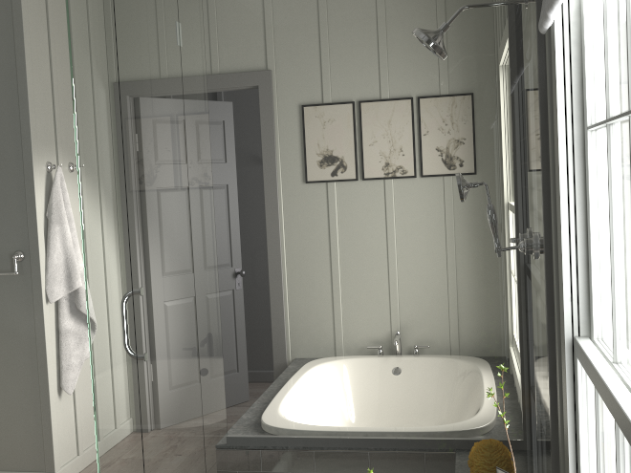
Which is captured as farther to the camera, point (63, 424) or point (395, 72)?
point (63, 424)

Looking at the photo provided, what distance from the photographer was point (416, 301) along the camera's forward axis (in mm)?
2075

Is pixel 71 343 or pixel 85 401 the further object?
pixel 85 401

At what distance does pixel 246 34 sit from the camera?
2.10m

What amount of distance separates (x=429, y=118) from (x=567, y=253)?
499 millimetres

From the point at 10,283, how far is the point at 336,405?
8.88 ft

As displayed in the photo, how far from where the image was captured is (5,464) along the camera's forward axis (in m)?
4.37

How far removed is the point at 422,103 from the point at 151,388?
1.01 metres

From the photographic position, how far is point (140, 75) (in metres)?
2.16

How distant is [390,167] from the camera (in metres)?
2.06

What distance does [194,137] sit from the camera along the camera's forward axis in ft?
7.04

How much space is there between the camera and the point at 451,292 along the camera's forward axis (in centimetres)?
206

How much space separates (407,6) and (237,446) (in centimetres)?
118

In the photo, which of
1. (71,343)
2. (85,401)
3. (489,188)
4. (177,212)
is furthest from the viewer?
(85,401)

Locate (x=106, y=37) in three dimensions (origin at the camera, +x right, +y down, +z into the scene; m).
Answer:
(-0.54, -0.51, 2.17)

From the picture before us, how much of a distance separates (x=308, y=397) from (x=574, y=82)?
39.1 inches

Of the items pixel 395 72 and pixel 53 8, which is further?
pixel 53 8

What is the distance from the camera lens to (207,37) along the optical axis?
2.12 meters

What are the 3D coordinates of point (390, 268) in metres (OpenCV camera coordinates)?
(0.18, 0.08, 2.08)

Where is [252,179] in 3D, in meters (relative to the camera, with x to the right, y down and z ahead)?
(-0.16, -0.14, 2.13)

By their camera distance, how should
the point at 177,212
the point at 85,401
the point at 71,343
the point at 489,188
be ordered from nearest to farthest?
the point at 489,188, the point at 177,212, the point at 71,343, the point at 85,401

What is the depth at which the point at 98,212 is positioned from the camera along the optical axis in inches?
86.8

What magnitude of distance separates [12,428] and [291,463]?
269 cm
